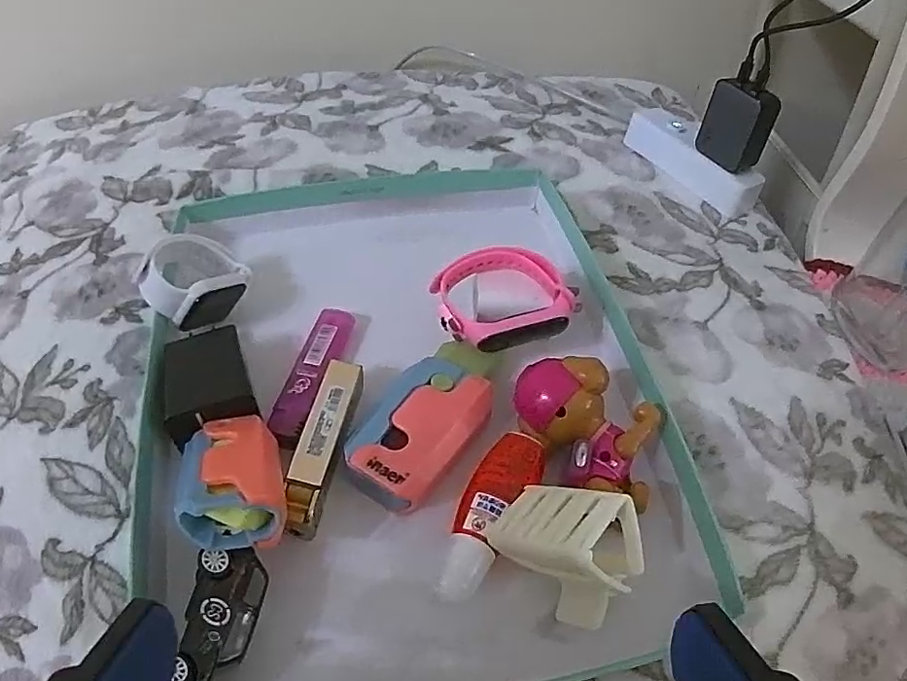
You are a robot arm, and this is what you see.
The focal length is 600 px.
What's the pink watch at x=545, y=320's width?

6.2 centimetres

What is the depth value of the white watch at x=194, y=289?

27.4 centimetres

